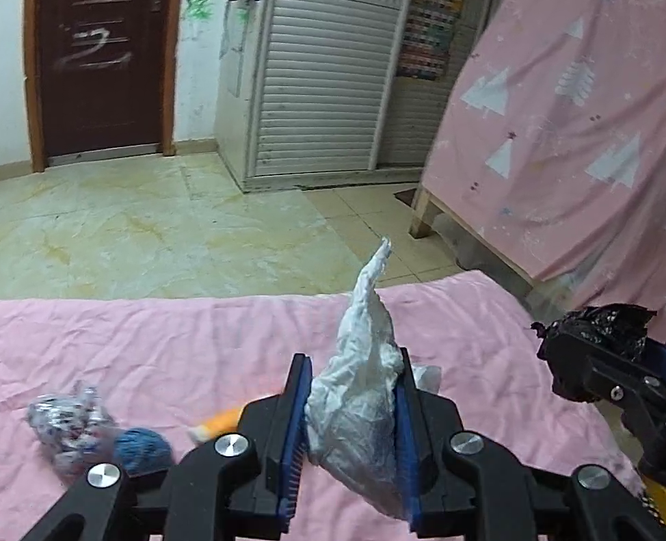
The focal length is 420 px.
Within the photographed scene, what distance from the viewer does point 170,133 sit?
2.272 metres

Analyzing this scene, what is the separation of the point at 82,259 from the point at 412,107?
189.0cm

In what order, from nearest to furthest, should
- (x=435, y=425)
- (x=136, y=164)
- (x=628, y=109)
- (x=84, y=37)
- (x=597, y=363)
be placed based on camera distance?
1. (x=435, y=425)
2. (x=597, y=363)
3. (x=628, y=109)
4. (x=84, y=37)
5. (x=136, y=164)

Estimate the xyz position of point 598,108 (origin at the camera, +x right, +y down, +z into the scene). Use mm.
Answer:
(908, -555, 1155)

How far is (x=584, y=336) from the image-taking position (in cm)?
14.8

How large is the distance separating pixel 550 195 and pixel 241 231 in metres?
1.267

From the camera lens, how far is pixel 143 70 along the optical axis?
200.4cm

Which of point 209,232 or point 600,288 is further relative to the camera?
point 209,232

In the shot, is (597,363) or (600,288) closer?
(597,363)

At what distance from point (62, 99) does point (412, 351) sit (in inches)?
95.62

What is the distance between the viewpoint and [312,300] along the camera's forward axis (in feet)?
1.226

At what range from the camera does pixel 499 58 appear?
1433 mm

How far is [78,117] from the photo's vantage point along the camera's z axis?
197.4 centimetres

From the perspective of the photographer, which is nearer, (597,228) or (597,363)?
(597,363)

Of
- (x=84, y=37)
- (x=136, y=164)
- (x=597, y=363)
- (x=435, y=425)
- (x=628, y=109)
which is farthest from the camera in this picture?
(x=136, y=164)

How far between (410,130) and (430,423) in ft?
8.100

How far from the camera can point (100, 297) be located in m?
1.336

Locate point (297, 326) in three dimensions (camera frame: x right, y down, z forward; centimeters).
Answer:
(-3.0, 4.6, 34.5)

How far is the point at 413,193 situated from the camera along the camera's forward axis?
237.9 cm

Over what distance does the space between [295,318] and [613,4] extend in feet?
5.116

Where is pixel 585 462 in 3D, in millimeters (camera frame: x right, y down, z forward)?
(191, 148, 254)

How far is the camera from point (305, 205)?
2087 millimetres

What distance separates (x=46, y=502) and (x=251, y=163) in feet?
6.429
